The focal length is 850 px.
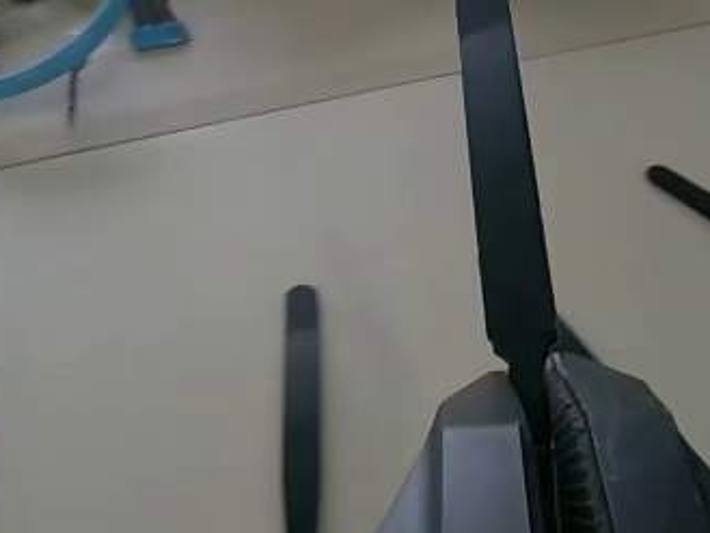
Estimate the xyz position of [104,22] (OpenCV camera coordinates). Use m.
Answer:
(-0.086, -0.084, 0.308)

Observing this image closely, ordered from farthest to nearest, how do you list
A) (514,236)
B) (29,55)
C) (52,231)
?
(29,55)
(52,231)
(514,236)

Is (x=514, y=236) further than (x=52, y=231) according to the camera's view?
No

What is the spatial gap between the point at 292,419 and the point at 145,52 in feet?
0.634

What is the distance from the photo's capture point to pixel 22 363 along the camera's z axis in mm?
225

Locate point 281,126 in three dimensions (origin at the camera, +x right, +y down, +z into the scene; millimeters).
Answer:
(-24, -48, 297)

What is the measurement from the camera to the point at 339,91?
31.2 cm

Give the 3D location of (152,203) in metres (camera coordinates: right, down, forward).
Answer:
(-0.062, -0.019, 0.271)

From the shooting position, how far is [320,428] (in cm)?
20.0

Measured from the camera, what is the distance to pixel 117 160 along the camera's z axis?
0.950ft

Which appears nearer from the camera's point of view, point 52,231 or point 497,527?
point 497,527

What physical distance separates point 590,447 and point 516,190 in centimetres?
4.3

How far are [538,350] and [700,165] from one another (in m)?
0.193

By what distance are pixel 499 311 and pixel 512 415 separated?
2.5 centimetres

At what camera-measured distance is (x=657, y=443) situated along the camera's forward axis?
0.232 feet

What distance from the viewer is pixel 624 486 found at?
6.7cm

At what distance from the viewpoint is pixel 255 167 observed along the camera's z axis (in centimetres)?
28.0

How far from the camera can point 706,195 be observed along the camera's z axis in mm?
248

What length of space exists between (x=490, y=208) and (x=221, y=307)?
0.138 meters

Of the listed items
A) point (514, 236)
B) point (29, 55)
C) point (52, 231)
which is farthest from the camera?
point (29, 55)

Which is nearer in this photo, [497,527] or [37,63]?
[497,527]

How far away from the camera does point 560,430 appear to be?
0.271ft

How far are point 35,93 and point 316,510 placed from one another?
0.690 ft
